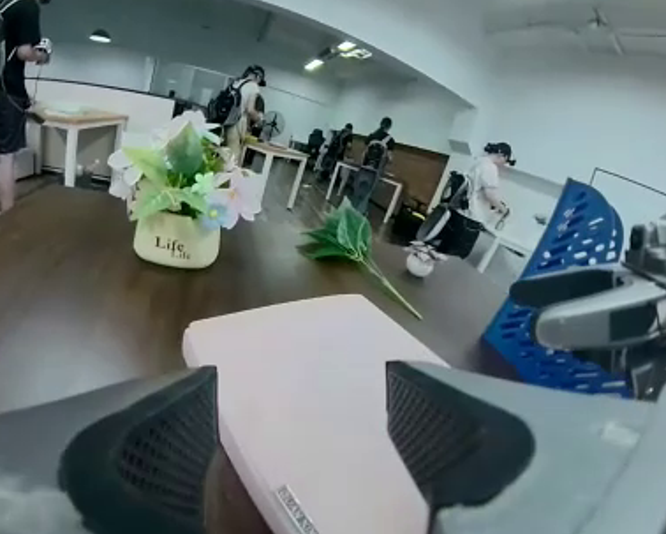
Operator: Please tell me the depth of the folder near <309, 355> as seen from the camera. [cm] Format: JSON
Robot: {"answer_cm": 22.7}
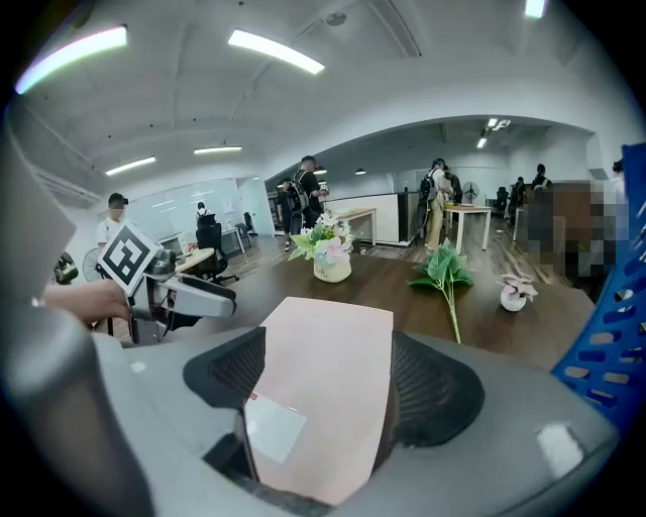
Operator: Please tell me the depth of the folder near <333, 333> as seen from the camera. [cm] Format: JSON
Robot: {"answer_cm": 22.9}
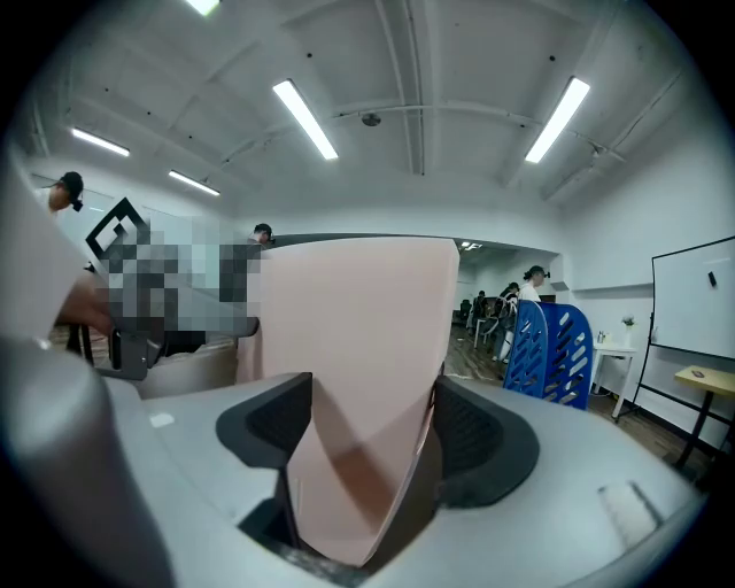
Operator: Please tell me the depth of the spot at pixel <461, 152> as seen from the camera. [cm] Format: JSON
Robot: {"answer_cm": 209.2}
